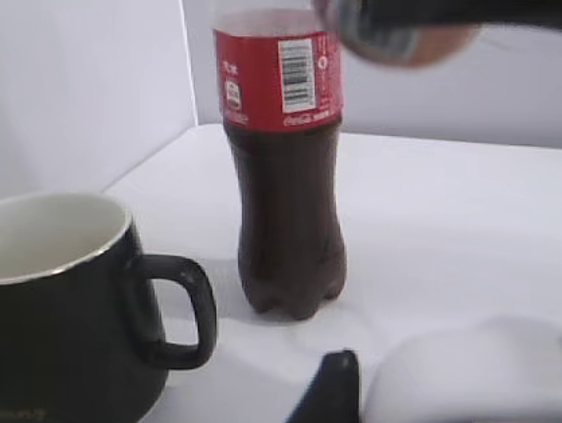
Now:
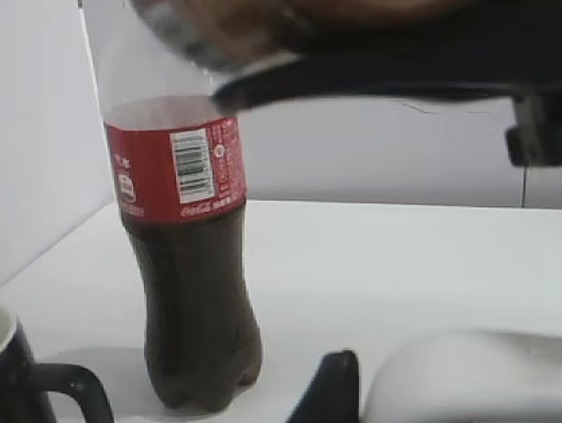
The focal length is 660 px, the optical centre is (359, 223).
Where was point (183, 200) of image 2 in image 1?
[286, 109]
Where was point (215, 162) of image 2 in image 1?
[318, 73]
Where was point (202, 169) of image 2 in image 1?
[305, 79]
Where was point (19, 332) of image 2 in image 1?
[133, 225]
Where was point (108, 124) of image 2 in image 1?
[217, 30]
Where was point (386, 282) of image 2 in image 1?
[464, 214]
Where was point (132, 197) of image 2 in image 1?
[237, 104]
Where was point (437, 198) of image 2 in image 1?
[515, 138]
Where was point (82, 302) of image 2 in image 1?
[171, 215]
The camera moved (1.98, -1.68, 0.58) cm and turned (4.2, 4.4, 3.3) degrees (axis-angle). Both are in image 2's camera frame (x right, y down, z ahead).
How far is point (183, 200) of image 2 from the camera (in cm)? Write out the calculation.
Match in image 1: (286, 109)
Lens distortion: small
Corrected for the turn = (286, 109) rotated by (-4.2, -4.4, -3.3) degrees = (230, 163)
Disparity in x = 230 − 183 = 47 px
Pixels from centre = 230 − 359 = -129 px
Depth = (focal length × move right − pixels from centre × move ahead) ÷ disparity = (660 × 1.98 − (-129) × 0.58) ÷ 47 = (1306.8 − (-74.82)) ÷ 47 = 1381.62 ÷ 47 = 29.4 cm
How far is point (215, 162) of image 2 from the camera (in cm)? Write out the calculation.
Match in image 1: (318, 73)
Lens distortion: small
Corrected for the turn = (318, 73) rotated by (-4.2, -4.4, -3.3) degrees = (261, 126)
Disparity in x = 261 − 215 = 46 px
Pixels from centre = 261 − 359 = -98 px
Depth = (focal length × move right − pixels from centre × move ahead) ÷ disparity = (660 × 1.98 − (-98) × 0.58) ÷ 46 = (1306.8 − (-56.84)) ÷ 46 = 1363.64 ÷ 46 = 29.6 cm
